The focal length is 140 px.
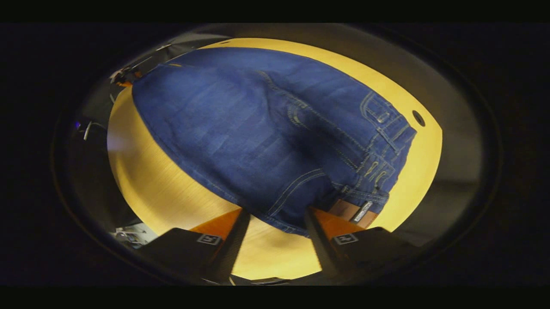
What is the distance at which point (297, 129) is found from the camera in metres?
0.153

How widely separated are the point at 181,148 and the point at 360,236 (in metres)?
0.210

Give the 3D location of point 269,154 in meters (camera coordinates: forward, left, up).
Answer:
(0.151, 0.007, 0.004)

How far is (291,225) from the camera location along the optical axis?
0.472 ft

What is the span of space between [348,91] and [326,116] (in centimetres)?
6.8

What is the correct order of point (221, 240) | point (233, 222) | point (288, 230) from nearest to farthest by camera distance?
point (221, 240), point (233, 222), point (288, 230)

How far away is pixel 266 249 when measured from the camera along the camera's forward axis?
153 millimetres

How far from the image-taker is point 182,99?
0.471 feet

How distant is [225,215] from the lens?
11.5cm

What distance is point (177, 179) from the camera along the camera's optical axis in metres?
0.149

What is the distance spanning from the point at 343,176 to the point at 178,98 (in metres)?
0.250

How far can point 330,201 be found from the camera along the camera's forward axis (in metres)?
0.148

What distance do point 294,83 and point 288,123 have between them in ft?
0.218

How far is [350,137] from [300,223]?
0.435 feet

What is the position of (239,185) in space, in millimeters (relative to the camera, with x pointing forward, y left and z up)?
(147, 40, -35)

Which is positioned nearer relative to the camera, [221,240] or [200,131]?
[221,240]

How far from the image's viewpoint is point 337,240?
0.065m

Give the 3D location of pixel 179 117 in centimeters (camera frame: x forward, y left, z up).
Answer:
(14.6, 13.2, 6.3)

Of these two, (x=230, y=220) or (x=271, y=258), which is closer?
(x=230, y=220)

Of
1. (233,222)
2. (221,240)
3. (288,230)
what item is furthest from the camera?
(288,230)

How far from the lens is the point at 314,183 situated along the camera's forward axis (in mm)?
151

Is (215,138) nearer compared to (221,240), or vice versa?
(221,240)

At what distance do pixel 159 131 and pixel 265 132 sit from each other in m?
0.160
